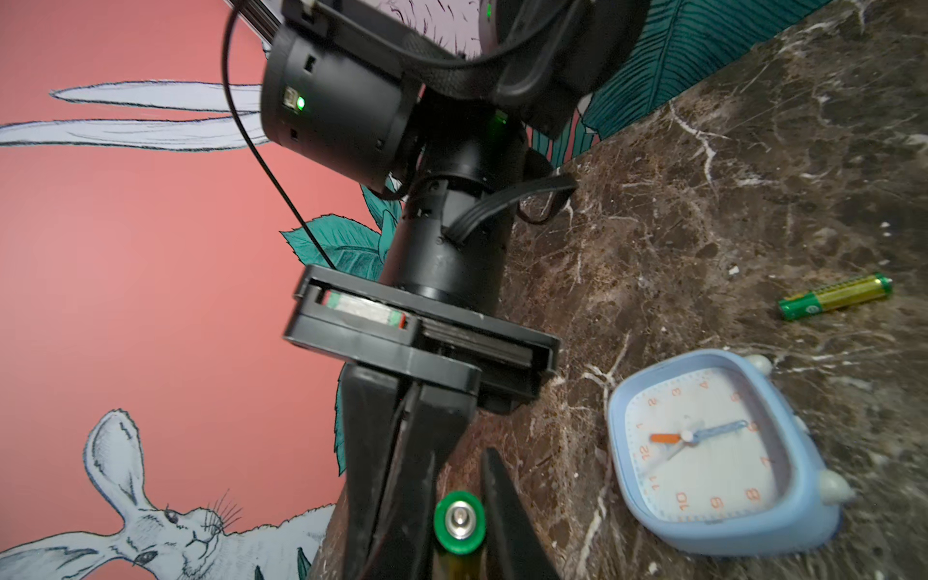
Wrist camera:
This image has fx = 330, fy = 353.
Along the gripper's forward direction, how far do the fingertips have left to the blue clock located at <713, 451>, in cm? 6
Do I correct left or right to get aligned with the blue clock located at <713, 451>? right
